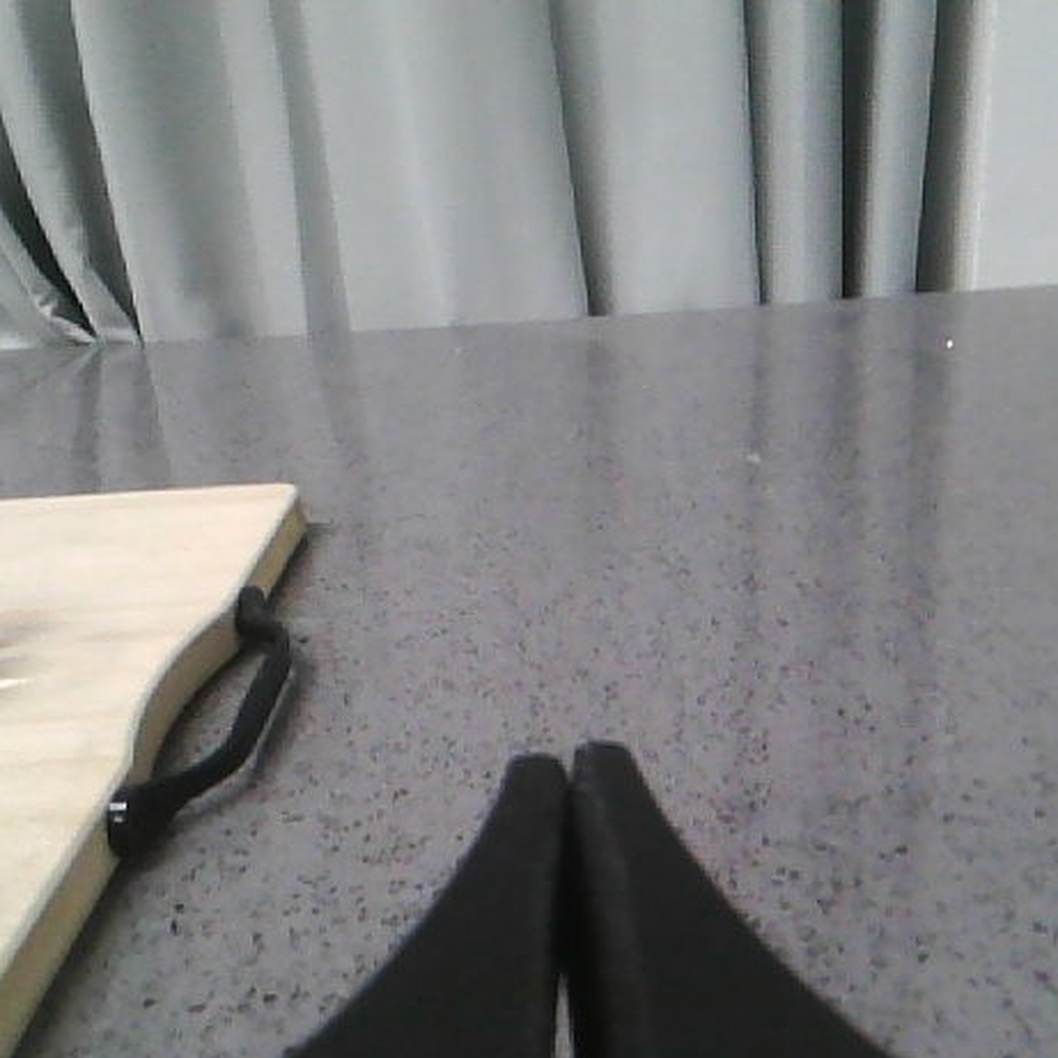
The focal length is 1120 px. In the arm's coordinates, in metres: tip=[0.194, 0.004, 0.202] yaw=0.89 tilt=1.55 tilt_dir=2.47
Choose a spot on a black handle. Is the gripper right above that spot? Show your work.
Black handle: pixel (138, 813)
Spot straight below the gripper: below the image
Error right in the image ≈ -0.106 m
Error up in the image ≈ 0.116 m
Image right, in the arm's axes = (cos(yaw), sin(yaw)) = (cos(0.89), sin(0.89)) = (0.629, 0.777)
Image up, in the arm's axes = (-sin(yaw), cos(yaw)) = (-0.777, 0.629)
Move = error right * image right + error up * image up = -0.106 * (0.629, 0.777) + 0.116 * (-0.777, 0.629) = (-0.157, -0.009) m
Goal = tip + move = (0.194, 0.004) + (-0.157, -0.009) = (0.037, -0.005) m
Length of the move = sqrt((-0.157)^2 + (-0.009)^2) = 0.157 m
Lined up (within 0.02 m)? 0.157 >= 0.02, so no
